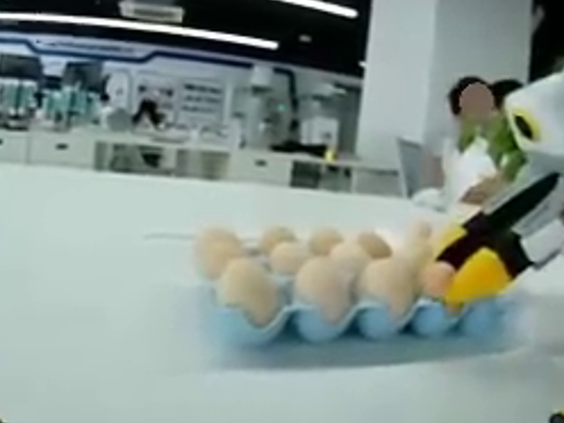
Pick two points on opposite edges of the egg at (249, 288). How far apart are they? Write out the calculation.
True size ≈ 4.0 cm
Edge pixels: (223, 272), (278, 307)
Size in pixels = √((278 − 223)² + (307 − 272)²) = 65 px
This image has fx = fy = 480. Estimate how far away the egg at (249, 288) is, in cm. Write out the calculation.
Distance from the camera = focal length × true size / size in pixels = 480 × 4.0 / 65 = 29.5 cm
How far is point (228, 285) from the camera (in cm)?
28.6
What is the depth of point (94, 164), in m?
2.659
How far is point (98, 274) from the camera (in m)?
0.399
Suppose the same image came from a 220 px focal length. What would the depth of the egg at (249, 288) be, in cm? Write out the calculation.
Distance from the camera = focal length × true size / size in pixels = 220 × 4.0 / 65 = 13.5 cm
